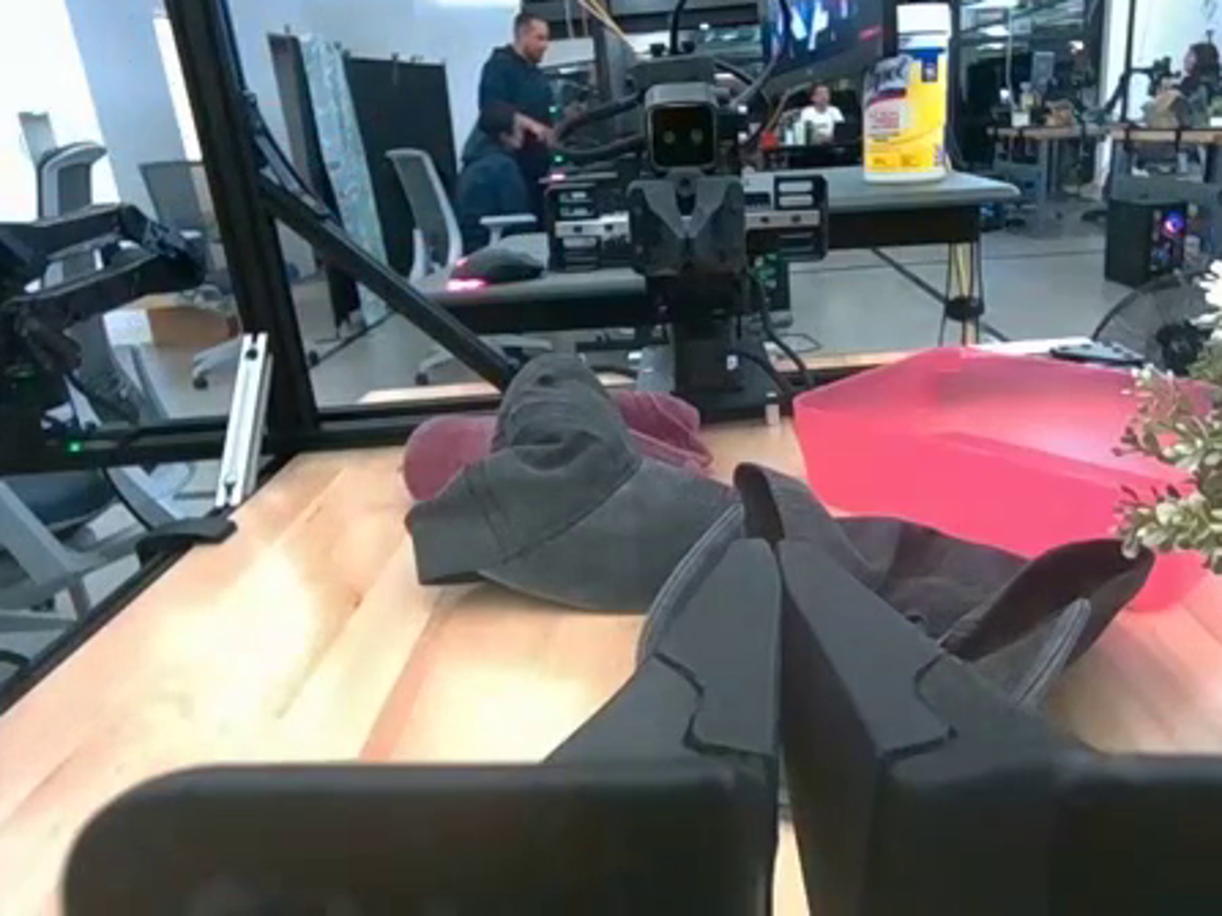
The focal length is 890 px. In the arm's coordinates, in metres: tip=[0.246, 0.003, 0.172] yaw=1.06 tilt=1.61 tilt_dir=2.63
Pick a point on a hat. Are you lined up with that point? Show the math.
Hat: at (567, 518)
Going straight down, the gripper lands: below the image
Offset right in the image: about -0.089 m
Offset up in the image: about 0.362 m
Image right, in the arm's axes = (cos(yaw), sin(yaw)) = (cos(1.06), sin(1.06)) = (0.489, 0.872)
Image up, in the arm's axes = (-sin(yaw), cos(yaw)) = (-0.872, 0.489)
Move = offset right * image right + offset up * image up = -0.089 * (0.489, 0.872) + 0.362 * (-0.872, 0.489) = (-0.359, 0.099) m
Target = tip + move = (0.246, 0.003) + (-0.359, 0.099) = (-0.113, 0.102) m
Length of the move = sqrt((-0.359)^2 + 0.099^2) = 0.372 m
Lined up (within 0.02 m)? 0.372 >= 0.02, so no
